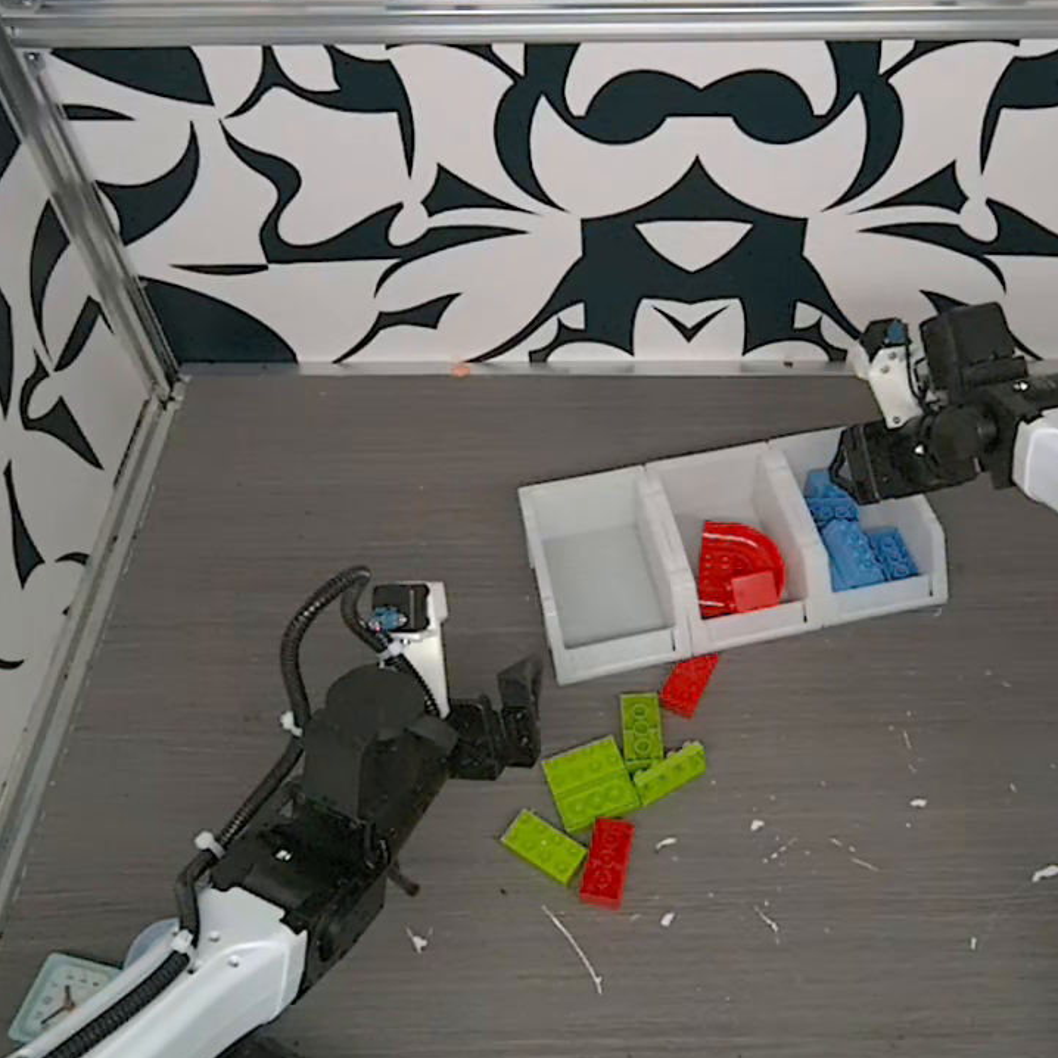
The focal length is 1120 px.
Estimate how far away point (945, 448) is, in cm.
84.5
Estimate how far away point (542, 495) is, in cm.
103.4
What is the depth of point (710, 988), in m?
0.833
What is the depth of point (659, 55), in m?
1.006
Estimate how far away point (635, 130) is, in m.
1.064
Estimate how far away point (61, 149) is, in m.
1.040
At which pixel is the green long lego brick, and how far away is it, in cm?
(641, 712), 94.8 cm
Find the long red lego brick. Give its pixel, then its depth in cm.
(684, 690), 97.8 cm
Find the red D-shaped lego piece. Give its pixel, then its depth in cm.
(737, 568), 103.8 cm
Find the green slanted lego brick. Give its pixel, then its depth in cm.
(682, 769), 92.9 cm
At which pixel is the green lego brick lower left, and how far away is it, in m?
(540, 842), 0.883 m
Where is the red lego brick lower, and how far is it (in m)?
(609, 848), 0.882 m
